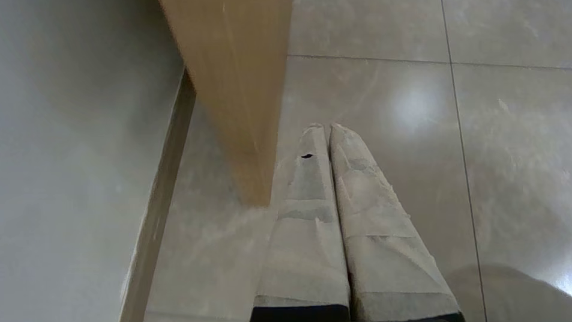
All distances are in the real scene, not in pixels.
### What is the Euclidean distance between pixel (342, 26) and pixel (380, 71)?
approximately 17.3 cm

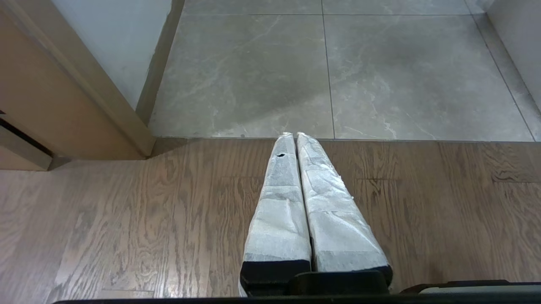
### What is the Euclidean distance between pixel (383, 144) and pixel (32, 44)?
approximately 84.2 cm

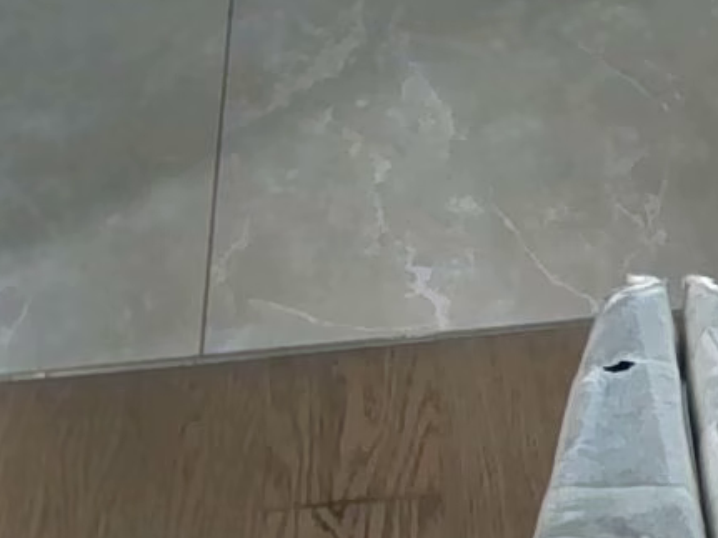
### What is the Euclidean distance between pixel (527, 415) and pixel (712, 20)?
approximately 43.2 cm

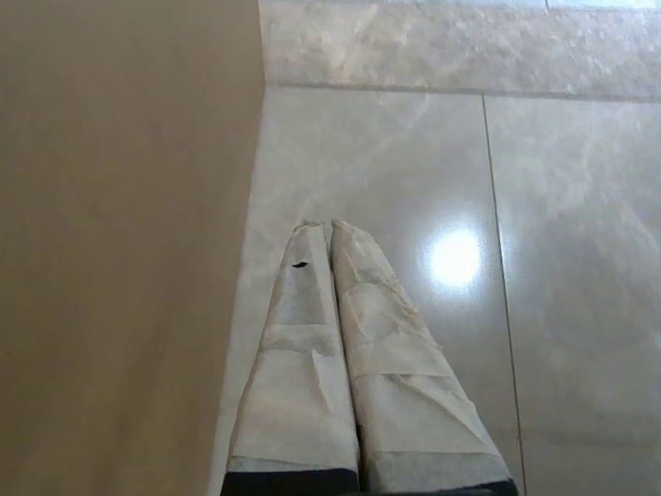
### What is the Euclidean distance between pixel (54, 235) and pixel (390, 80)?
approximately 87.3 cm

